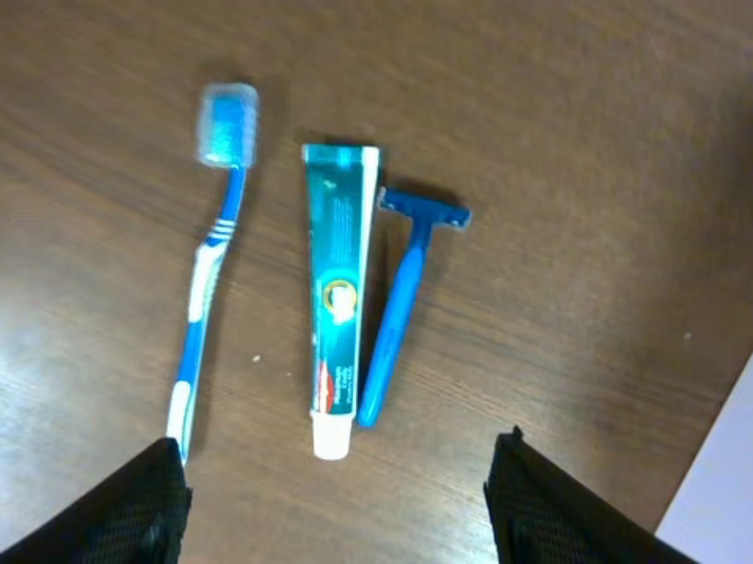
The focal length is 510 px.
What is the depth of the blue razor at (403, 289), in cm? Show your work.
Real span ≈ 11.1 cm
Endpoints: (368, 426), (427, 200)
Span in the image = √((427 - 368)² + (426 - 200)²) = 234 px
Distance = focal length × real span / span in the image = 510 × 11.1 / 234 = 24.2 cm
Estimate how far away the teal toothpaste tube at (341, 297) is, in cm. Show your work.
Real span ≈ 14.6 cm
Endpoints: (341, 146), (341, 458)
Span in the image = 458 - 146 = 312 px
Distance = focal length × real span / span in the image = 510 × 14.6 / 312 = 23.9 cm
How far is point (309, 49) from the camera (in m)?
0.234
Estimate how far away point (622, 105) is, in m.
0.233
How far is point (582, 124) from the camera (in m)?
0.235
